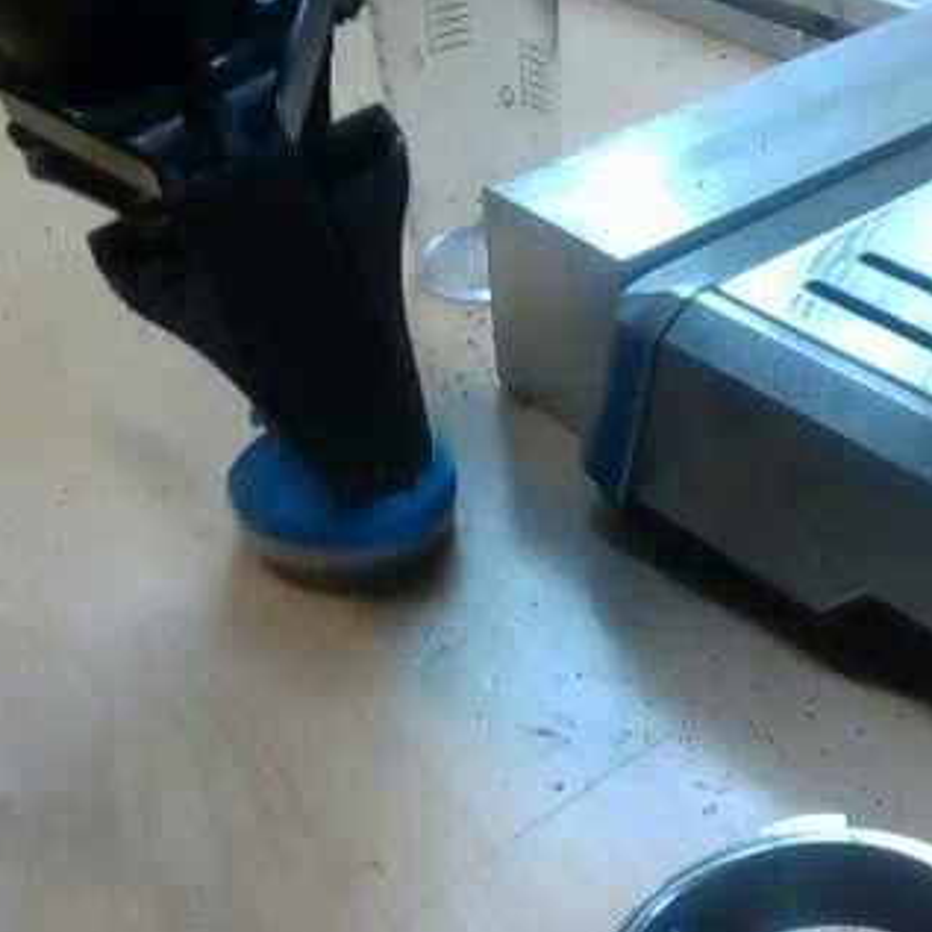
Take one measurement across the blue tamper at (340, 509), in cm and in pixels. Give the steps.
Actual size: about 4.7 cm
Endpoints: (233, 508), (453, 512)
Size in pixels = sqrt((453 - 233)^2 + (512 - 508)^2) = 220 px
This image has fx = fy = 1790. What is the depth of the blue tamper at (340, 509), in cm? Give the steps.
Depth = focal length * actual size / size in pixels = 1790 * 4.7 / 220 = 38.2 cm
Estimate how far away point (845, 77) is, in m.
0.445
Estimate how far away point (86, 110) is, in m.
0.295
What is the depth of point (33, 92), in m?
0.302
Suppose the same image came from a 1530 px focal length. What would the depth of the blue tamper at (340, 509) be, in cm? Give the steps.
Depth = focal length * actual size / size in pixels = 1530 * 4.7 / 220 = 32.7 cm
